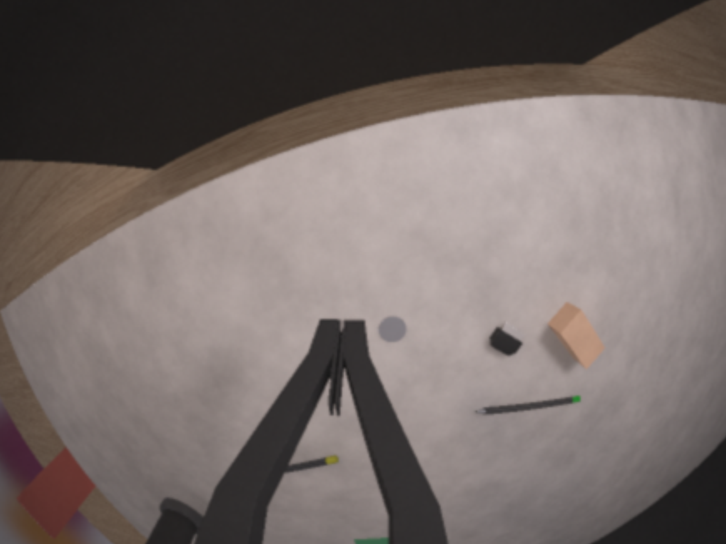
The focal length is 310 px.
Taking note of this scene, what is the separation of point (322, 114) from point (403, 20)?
468 mm

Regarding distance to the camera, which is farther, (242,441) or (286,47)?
(286,47)

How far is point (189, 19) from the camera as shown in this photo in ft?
1.044

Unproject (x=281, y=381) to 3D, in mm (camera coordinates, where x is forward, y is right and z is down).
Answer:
(284, -82, 109)

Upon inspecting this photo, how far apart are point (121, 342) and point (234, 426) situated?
0.567ft

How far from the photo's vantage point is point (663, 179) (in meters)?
0.228

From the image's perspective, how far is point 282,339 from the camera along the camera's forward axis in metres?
0.274

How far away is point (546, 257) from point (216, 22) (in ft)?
1.992

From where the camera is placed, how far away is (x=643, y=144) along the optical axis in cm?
22.1

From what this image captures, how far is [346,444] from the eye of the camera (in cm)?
30.2

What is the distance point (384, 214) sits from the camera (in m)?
0.248

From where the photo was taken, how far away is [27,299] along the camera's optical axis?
0.277 m

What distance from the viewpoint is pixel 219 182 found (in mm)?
243

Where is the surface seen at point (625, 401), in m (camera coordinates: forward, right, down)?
(0.294, 0.374, 0.187)

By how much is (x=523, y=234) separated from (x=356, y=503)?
1.265 feet

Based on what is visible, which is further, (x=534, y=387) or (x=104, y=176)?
(x=104, y=176)

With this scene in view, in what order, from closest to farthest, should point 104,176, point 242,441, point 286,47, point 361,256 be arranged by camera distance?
point 361,256, point 242,441, point 286,47, point 104,176
